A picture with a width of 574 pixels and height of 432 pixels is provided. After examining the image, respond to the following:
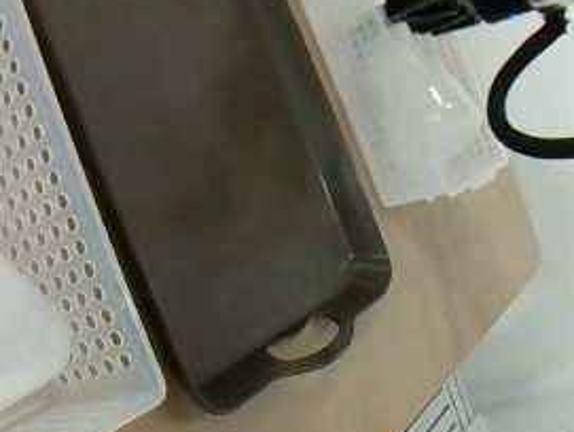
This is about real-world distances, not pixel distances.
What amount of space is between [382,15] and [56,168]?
45.9 cm

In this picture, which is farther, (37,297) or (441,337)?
(441,337)

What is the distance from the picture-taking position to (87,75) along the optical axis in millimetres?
477

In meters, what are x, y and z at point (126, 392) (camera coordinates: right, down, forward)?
(-0.078, 0.085, 0.360)

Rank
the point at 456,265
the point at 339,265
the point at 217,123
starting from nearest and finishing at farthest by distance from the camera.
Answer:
1. the point at 217,123
2. the point at 339,265
3. the point at 456,265

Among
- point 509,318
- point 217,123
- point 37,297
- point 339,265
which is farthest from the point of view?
point 509,318

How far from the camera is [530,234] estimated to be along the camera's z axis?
1.086 metres

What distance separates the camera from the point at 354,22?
70.6 centimetres

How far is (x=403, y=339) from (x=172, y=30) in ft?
1.149

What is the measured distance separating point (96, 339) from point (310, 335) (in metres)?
0.247

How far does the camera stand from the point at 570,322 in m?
1.634

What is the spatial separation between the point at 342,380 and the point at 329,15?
1.126 ft

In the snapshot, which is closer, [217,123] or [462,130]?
[217,123]

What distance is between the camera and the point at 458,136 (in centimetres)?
86.2

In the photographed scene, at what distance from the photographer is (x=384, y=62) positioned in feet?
2.301

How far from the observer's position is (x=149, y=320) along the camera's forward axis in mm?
453

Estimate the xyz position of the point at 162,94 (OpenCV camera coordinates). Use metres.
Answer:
(-0.086, -0.086, 0.529)

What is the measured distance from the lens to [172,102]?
1.753ft

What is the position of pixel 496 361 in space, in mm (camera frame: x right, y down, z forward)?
(500, 335, 1752)

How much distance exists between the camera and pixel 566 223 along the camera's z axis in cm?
159.2

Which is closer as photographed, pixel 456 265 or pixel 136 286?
pixel 136 286

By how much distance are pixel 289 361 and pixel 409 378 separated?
0.693 ft

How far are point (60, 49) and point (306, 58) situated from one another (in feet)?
0.825
